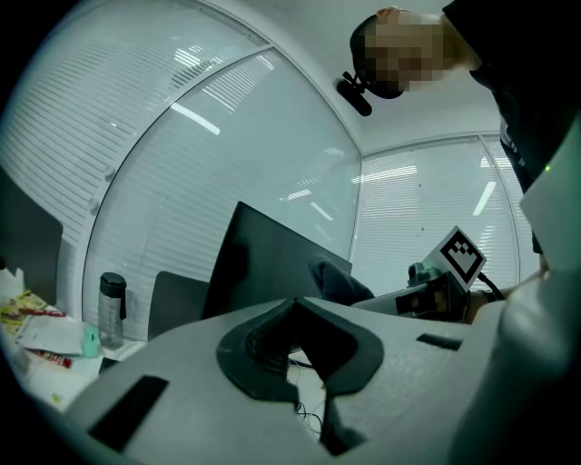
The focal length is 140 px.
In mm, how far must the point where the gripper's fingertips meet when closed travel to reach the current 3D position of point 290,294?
276

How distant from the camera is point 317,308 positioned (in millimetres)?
86

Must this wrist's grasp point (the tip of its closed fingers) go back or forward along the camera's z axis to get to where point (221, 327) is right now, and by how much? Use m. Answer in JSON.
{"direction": "back", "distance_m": 0.051}

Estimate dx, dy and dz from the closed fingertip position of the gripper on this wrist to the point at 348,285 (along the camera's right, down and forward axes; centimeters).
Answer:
(6.4, 1.6, 5.4)

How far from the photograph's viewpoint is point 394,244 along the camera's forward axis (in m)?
0.835

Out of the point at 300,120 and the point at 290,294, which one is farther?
the point at 300,120

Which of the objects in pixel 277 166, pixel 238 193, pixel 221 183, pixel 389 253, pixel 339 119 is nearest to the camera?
pixel 221 183

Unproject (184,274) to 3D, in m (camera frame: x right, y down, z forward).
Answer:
(-0.334, 0.134, 0.352)

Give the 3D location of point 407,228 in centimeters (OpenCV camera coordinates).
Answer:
(81.0, -2.4, 80.4)

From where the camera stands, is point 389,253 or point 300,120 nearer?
point 300,120

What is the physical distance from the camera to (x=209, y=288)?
0.728 ft

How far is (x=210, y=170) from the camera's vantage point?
1.304 ft

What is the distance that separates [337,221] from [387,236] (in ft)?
1.328

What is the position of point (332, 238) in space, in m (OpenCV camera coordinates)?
(0.262, 0.043, 0.868)

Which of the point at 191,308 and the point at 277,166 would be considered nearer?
the point at 191,308

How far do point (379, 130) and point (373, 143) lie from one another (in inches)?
8.84

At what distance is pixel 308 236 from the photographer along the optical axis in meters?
0.713

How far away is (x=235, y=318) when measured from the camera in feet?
0.232

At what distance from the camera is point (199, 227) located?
0.384m

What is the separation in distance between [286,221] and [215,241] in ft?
1.018

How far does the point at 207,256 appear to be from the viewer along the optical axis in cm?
40.1

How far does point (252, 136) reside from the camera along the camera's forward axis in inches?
19.39

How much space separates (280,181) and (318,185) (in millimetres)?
270

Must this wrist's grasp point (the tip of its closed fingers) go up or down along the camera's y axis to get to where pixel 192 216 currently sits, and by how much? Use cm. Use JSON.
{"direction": "up", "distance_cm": 10.0}

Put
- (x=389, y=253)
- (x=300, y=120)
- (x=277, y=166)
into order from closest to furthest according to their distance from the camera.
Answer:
(x=277, y=166) < (x=300, y=120) < (x=389, y=253)

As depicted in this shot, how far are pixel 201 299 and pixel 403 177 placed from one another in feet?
4.844

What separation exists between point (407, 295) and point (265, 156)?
2.040 feet
